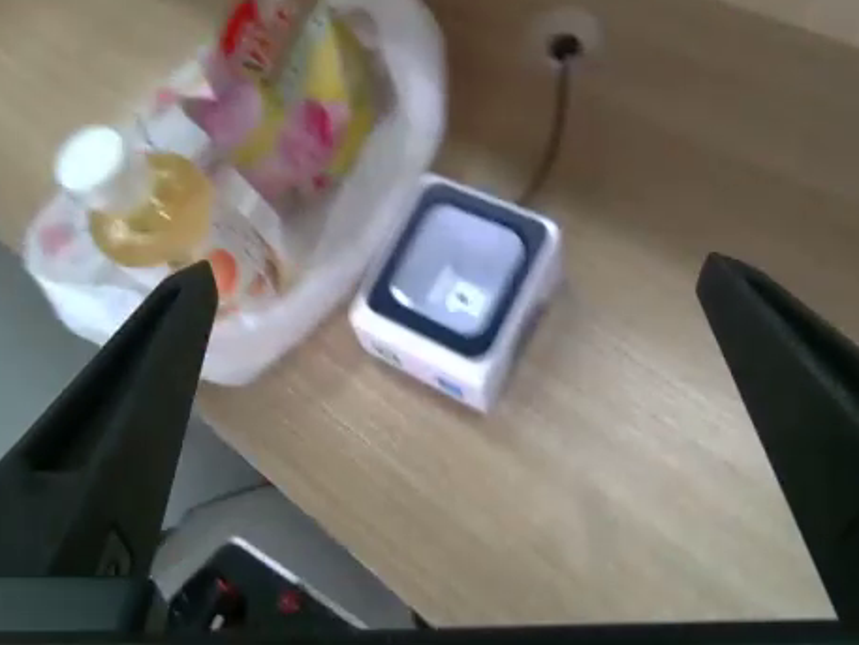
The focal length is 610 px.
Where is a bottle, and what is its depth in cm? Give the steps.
Position in the image: (141, 190)
Endpoints: (57, 173), (206, 231)
Apparent span = √((206 - 57)² + (231 - 173)²) = 160 px
Physical span ≈ 7.9 cm
Distance = focal length × physical span / apparent span = 610 × 7.9 / 160 = 30.1 cm
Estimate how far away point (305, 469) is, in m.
0.407
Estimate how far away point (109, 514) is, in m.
0.077
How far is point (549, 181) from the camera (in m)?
0.456
